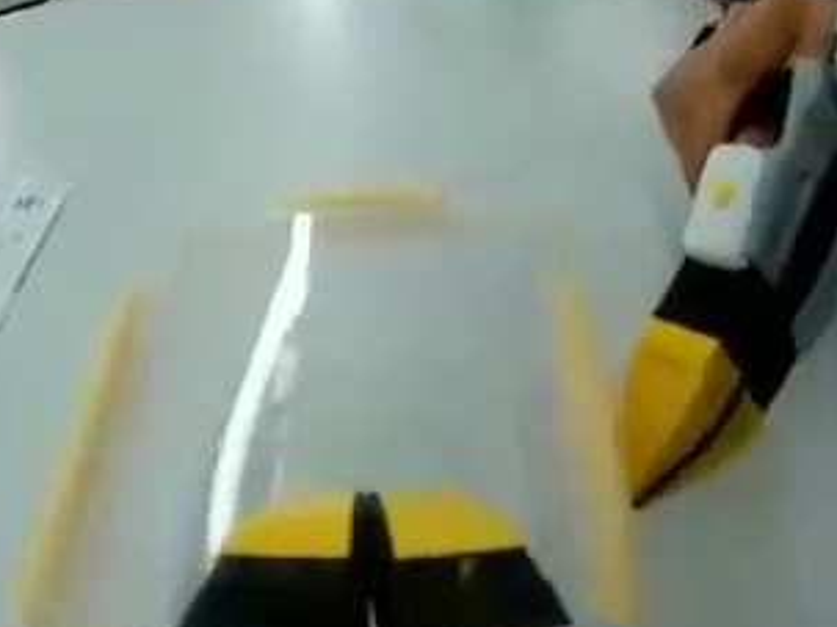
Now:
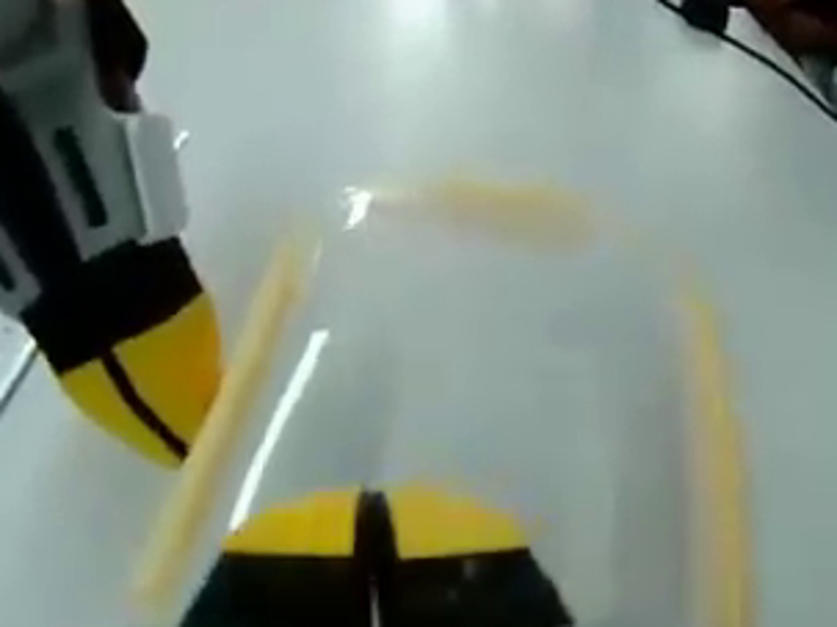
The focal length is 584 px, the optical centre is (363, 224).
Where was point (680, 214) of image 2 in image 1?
[587, 177]
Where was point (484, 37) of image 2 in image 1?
[382, 21]
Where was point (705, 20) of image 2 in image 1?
out of view
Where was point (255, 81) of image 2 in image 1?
[145, 107]
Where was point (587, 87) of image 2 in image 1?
[480, 58]
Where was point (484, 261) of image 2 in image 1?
[380, 260]
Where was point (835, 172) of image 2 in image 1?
hidden
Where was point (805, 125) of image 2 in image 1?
hidden
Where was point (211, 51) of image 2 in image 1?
[102, 81]
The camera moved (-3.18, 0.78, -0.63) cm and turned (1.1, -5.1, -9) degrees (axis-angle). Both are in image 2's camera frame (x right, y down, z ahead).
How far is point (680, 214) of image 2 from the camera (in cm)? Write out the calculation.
Match in image 1: (587, 177)
Lens distortion: too large to triangulate
Depth ≈ 31.8 cm
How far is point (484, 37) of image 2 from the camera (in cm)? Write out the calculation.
Match in image 1: (382, 21)
Lens distortion: too large to triangulate
Depth ≈ 51.9 cm
